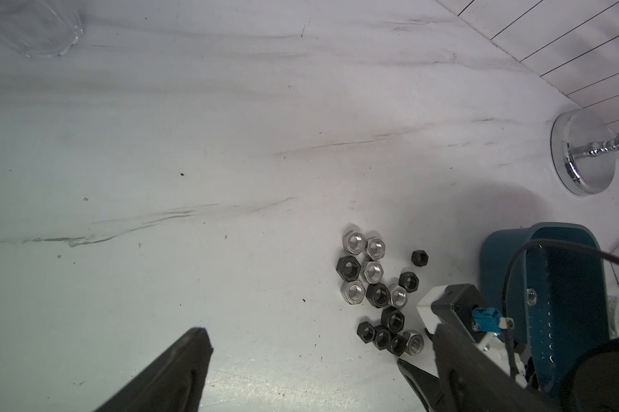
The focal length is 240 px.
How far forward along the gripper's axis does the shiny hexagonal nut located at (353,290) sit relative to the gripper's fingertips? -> About 13.5cm, forward only.
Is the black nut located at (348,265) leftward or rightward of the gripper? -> Right, judging by the image.
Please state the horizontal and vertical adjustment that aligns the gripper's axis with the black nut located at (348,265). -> It's 4.3cm right and 9.7cm down.
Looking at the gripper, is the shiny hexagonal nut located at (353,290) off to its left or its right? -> Right!
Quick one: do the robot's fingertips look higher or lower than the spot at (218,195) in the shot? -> The robot's fingertips are lower in the shot.
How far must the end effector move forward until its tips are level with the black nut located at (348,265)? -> Close to 15.0cm.
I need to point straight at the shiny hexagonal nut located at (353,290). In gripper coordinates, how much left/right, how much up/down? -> Go 4.7cm right and 11.9cm down.
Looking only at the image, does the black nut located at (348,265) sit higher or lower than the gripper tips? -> The black nut located at (348,265) is higher in the image.
